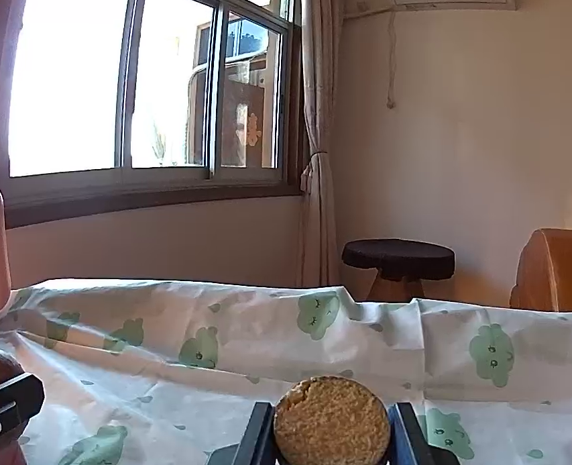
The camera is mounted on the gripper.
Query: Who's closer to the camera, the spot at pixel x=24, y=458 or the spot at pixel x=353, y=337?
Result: The spot at pixel x=24, y=458.
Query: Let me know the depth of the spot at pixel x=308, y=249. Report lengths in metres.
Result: Roughly 2.43 m.
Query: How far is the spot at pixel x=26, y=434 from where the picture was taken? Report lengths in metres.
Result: Roughly 0.25 m.
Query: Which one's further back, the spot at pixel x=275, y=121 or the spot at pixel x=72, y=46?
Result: The spot at pixel x=275, y=121.
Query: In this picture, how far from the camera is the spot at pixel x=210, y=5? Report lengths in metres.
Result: Roughly 1.84 m.
